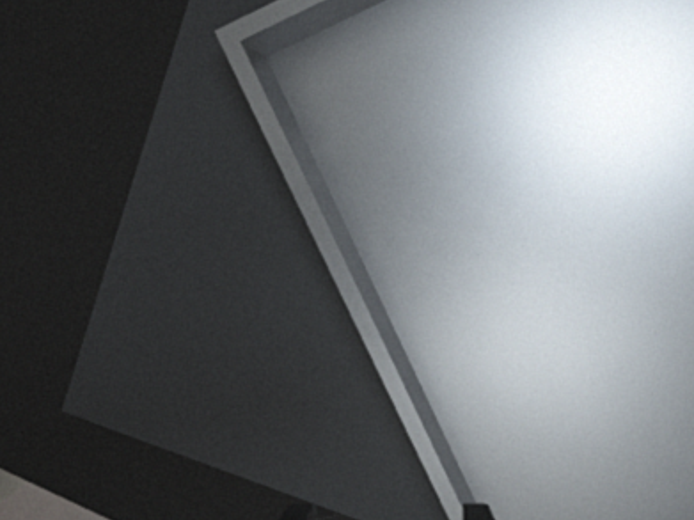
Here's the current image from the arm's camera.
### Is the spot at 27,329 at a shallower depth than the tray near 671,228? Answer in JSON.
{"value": false}

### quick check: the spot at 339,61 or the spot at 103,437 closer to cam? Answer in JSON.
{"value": "spot at 339,61"}

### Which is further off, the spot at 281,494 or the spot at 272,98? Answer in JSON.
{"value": "spot at 281,494"}

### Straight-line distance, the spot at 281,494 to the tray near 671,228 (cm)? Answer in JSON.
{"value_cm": 22.2}

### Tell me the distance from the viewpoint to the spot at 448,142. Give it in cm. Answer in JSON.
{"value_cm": 28.5}

